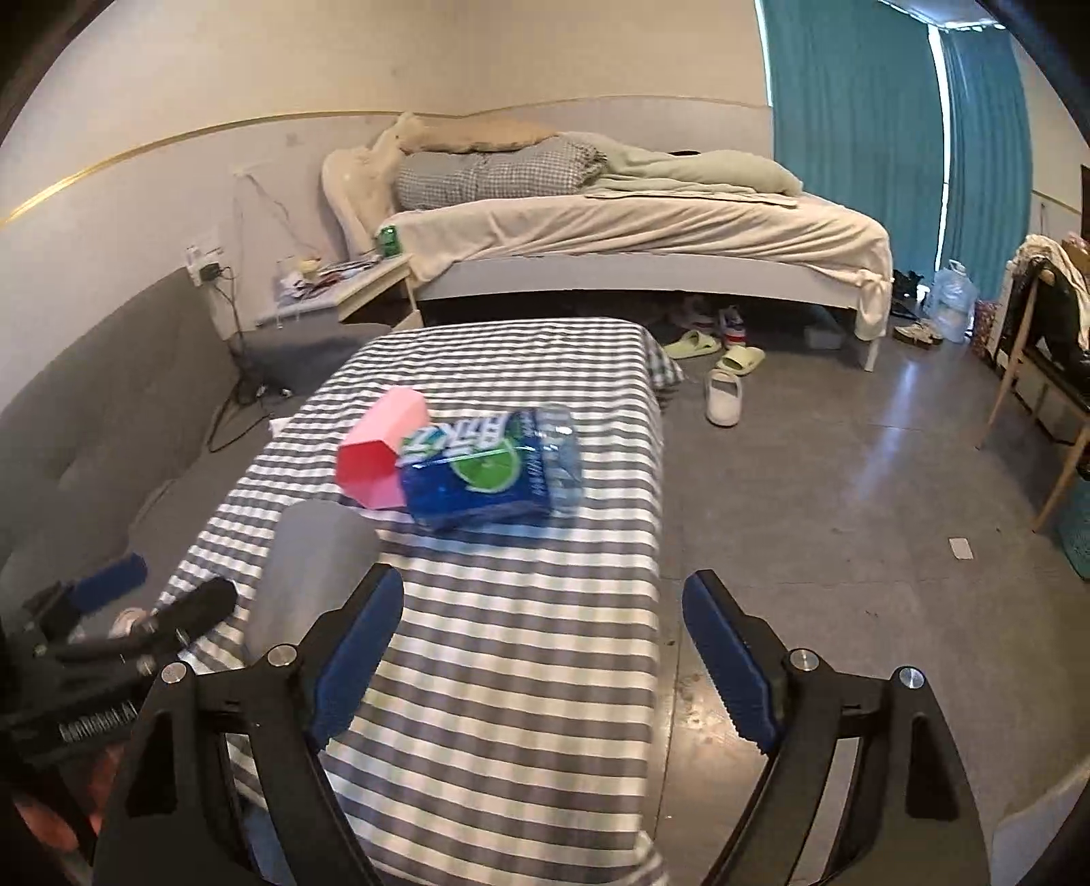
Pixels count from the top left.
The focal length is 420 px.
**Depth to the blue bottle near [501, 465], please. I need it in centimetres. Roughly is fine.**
The camera is 24cm from the blue bottle near [501, 465].

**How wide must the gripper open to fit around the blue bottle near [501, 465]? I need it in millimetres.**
Something like 65mm.

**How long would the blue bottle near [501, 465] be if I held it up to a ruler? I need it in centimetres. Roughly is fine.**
11cm, roughly.

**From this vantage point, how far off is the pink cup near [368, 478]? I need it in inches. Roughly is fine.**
11in.

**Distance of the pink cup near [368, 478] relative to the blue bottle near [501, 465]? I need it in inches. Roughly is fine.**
approx 4in

